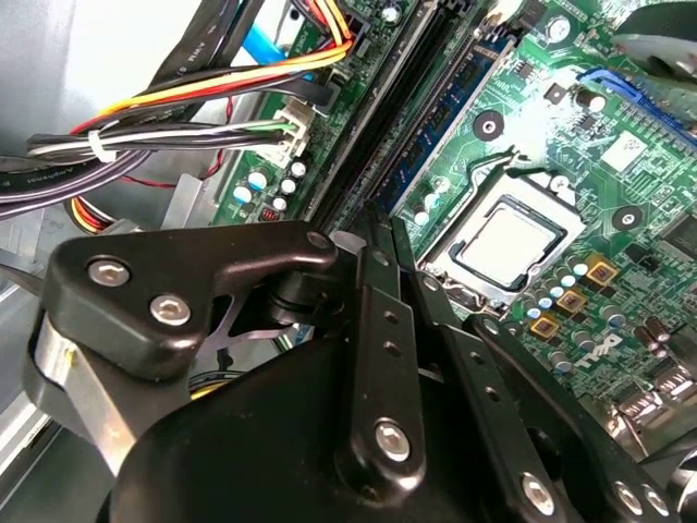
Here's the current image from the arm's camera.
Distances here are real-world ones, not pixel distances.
What's the distance between the spot at pixel 651,199 and the spot at pixel 359,43? Approx. 13.8 centimetres
Work out how far the spot at pixel 278,252 is from the spot at pixel 95,125. Approx. 7.2 centimetres
Say the depth of the spot at pixel 316,125. Approx. 17.3 centimetres
camera to the spot at pixel 527,142 distance pls Approx. 17.1 centimetres
